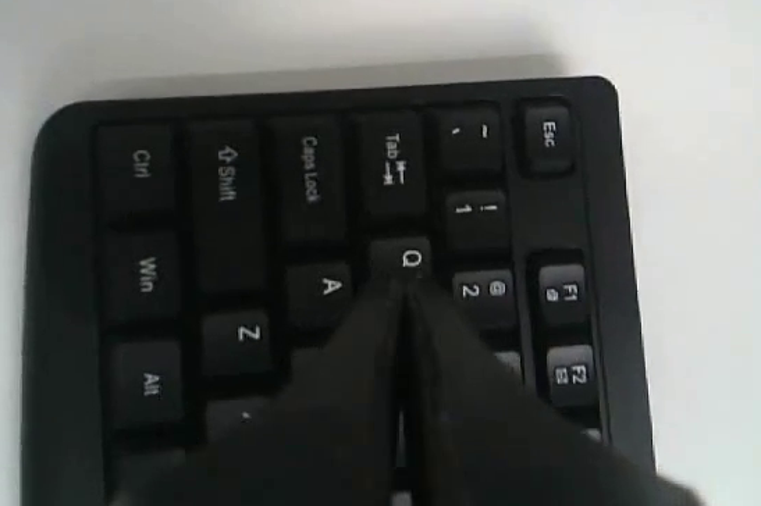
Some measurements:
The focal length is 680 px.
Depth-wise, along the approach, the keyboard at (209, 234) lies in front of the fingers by 3.9 cm.
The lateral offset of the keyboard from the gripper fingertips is 4.3 cm left.
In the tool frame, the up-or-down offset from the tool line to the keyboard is 0.7 cm up.
